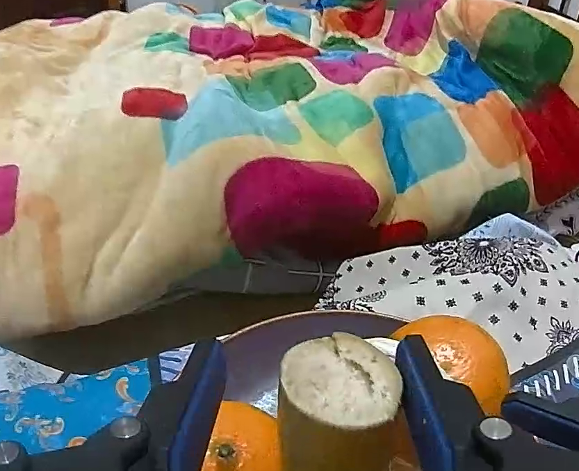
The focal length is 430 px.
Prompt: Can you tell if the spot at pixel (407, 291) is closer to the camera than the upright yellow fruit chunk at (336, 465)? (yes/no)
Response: No.

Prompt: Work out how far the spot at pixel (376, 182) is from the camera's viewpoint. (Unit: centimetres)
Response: About 43.4 cm from the camera.

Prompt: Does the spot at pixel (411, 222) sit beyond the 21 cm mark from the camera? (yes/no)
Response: Yes.

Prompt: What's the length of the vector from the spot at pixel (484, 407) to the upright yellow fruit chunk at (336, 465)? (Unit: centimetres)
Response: My estimate is 9.4 cm.

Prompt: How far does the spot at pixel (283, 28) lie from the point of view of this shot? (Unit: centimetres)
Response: Around 82.4 cm.

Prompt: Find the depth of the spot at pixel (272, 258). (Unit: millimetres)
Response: 463 mm.

